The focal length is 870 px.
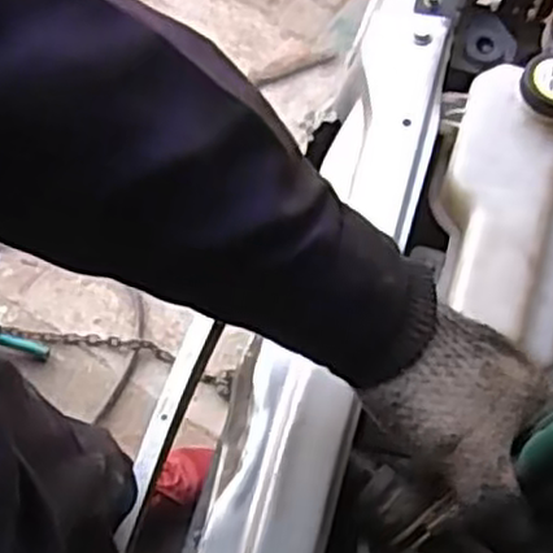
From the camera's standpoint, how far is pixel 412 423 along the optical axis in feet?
1.392

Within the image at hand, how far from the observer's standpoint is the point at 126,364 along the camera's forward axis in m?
1.493

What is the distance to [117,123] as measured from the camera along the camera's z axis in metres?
0.337

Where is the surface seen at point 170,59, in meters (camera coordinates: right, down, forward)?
(-0.041, -0.085, 0.351)

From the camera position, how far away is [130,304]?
5.173 ft

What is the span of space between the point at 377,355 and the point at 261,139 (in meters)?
0.118

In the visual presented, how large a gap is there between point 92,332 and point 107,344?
0.108ft

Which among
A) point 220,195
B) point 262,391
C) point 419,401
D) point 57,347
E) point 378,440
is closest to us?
point 220,195

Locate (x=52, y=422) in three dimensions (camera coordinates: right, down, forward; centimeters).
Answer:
(-20.5, 13.4, 79.2)

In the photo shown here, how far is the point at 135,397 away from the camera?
4.892ft

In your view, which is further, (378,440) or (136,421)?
(136,421)

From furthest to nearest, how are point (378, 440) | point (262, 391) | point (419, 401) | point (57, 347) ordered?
1. point (57, 347)
2. point (378, 440)
3. point (262, 391)
4. point (419, 401)

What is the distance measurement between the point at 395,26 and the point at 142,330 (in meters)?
0.981

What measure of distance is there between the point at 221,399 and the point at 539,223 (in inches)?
36.37

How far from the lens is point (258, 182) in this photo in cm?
38.2

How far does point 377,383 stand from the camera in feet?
1.410

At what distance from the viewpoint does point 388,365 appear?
425 millimetres

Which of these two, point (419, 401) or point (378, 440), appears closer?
point (419, 401)

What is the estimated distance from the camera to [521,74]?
25.60 inches

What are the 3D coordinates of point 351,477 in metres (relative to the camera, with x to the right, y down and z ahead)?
(0.047, 0.126, 0.542)

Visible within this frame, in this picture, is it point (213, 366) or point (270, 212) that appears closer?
point (270, 212)

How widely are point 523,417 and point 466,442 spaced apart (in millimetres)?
42

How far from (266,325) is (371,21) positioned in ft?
1.144
